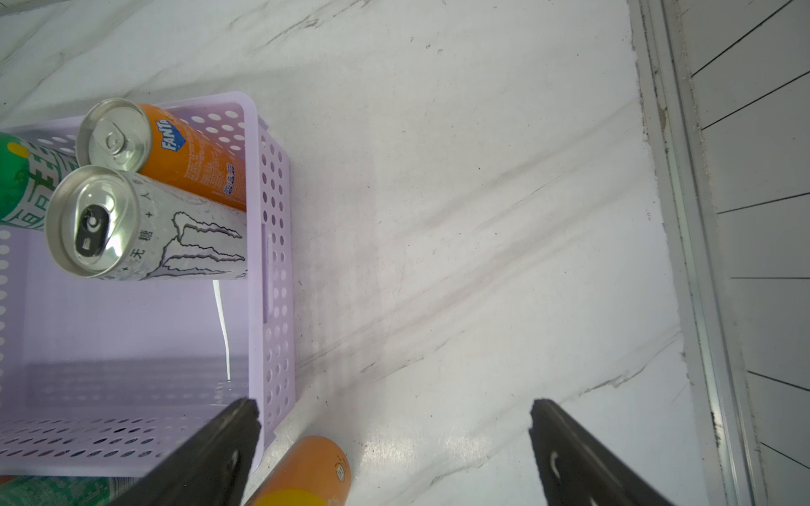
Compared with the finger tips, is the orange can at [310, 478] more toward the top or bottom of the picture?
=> Bottom.
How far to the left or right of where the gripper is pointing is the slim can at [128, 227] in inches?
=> 5.4 in to the left.
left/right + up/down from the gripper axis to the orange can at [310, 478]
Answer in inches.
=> 2.4 in to the left, 5.5 in down.
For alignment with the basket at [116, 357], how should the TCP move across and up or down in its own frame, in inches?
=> 11.5 in to the left, 5.3 in down.
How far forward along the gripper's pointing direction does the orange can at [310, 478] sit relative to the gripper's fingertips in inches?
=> Roughly 2.1 in.
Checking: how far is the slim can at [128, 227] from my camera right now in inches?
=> Roughly 5.7 in.
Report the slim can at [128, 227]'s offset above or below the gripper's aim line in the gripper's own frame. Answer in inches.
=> 1.4 in up.
